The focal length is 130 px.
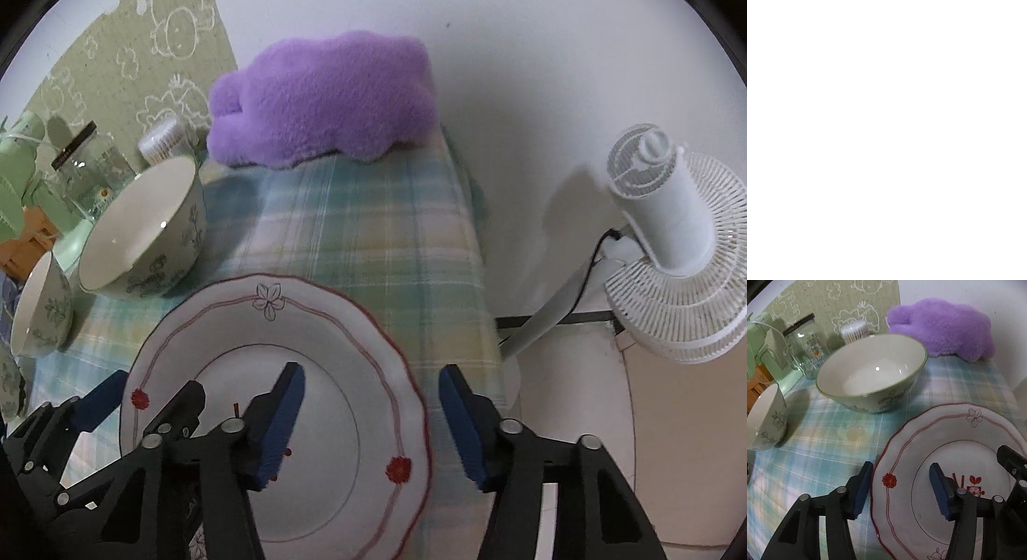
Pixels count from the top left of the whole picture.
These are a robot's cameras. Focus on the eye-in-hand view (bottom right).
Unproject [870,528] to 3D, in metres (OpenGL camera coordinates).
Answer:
(-0.021, -0.109, -0.100)

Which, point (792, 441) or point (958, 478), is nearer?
point (958, 478)

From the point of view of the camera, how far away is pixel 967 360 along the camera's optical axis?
0.201 m

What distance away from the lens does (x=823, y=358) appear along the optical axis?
225 mm

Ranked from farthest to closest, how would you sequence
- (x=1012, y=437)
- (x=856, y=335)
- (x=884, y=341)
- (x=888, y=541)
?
1. (x=856, y=335)
2. (x=884, y=341)
3. (x=1012, y=437)
4. (x=888, y=541)

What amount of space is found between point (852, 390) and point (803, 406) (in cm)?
12.3

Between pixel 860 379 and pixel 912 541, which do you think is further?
pixel 860 379

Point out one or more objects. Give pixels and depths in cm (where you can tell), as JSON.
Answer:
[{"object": "large bowl", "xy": [873, 370], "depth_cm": 17.4}, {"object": "scalloped plate", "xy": [942, 452], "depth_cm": 12.4}, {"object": "smaller bowl", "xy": [763, 418]}, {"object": "checked cloth", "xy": [824, 448], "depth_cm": 15.9}]

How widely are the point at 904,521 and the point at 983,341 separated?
11.67 inches

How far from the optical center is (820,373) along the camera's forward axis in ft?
0.442

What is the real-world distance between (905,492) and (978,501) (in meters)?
0.064

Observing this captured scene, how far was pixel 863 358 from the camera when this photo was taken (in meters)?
0.168

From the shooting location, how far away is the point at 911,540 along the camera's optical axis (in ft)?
0.244

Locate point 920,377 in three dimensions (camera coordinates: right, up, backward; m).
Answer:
(0.051, 0.067, -0.195)

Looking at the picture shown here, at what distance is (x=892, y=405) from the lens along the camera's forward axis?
0.442ft

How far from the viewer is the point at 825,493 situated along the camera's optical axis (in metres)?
0.127

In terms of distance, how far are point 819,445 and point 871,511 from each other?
11.9 cm

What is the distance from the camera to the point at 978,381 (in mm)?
174
